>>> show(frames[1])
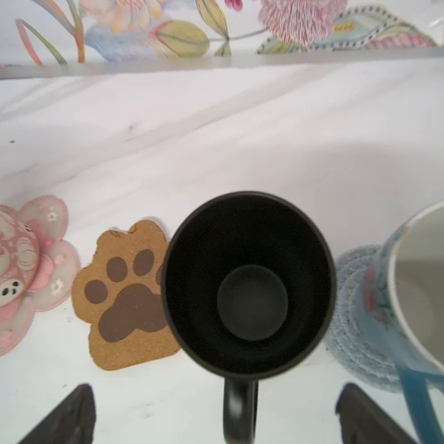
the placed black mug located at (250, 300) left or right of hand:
right
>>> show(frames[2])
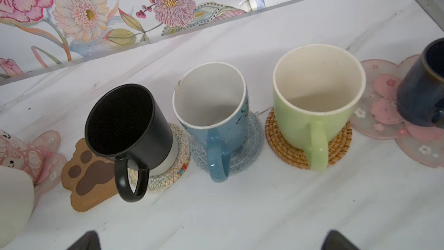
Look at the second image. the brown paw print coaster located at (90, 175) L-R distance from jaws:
left: 183mm
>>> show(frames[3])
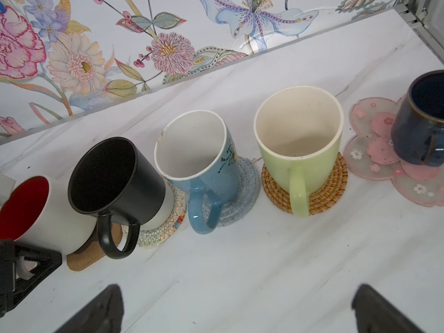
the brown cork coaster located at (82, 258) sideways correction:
left: 218mm
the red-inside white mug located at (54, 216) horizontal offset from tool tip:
left: 221mm
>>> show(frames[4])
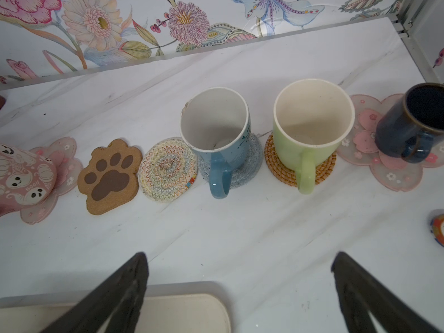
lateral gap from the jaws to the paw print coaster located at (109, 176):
left: 221mm
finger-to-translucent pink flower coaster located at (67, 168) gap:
410mm
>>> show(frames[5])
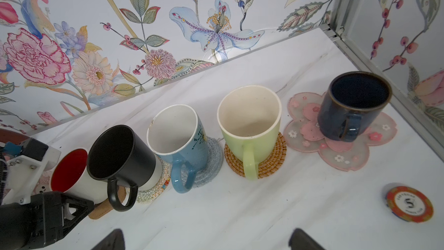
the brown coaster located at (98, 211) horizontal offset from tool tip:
left: 215mm
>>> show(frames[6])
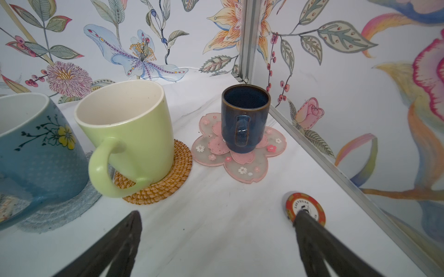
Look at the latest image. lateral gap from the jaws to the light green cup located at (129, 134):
left: 73mm
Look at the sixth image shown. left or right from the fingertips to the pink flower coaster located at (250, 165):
right
